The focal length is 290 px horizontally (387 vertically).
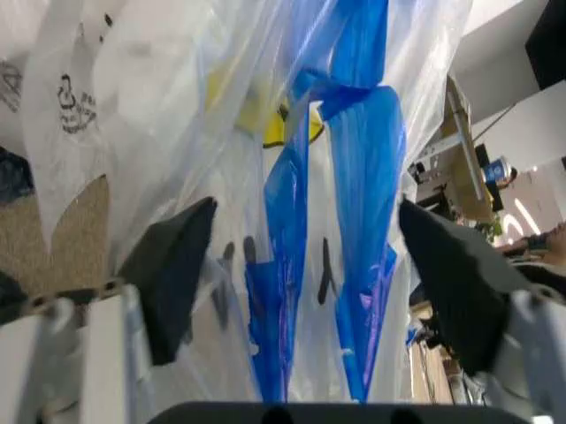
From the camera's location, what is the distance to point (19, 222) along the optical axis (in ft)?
1.22

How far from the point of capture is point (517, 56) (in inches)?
179.65

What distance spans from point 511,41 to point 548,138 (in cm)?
124.6

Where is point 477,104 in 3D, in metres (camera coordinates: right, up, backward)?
(3.101, 1.301, -4.548)

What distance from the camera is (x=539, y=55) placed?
443.7 cm

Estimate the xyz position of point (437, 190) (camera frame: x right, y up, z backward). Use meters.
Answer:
(1.521, 0.168, -2.812)

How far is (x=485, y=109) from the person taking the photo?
454.3 cm

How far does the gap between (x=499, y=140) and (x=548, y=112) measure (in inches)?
29.55

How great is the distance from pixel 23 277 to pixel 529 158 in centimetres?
564.5

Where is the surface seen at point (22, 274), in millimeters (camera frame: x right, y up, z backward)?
(-335, -59, -362)

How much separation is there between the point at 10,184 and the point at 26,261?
7.7 centimetres

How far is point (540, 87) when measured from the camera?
14.846 ft

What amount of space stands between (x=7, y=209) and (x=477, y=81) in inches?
224.38

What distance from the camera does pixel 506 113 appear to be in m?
4.36

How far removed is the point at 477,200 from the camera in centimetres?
155.7

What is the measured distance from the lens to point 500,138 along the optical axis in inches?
169.94

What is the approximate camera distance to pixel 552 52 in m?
4.26
